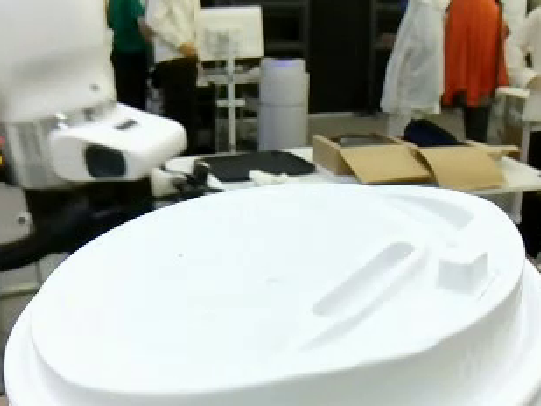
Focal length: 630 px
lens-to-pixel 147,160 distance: 0.40 metres.
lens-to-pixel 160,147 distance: 0.42 metres.
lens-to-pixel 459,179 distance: 1.83 metres.
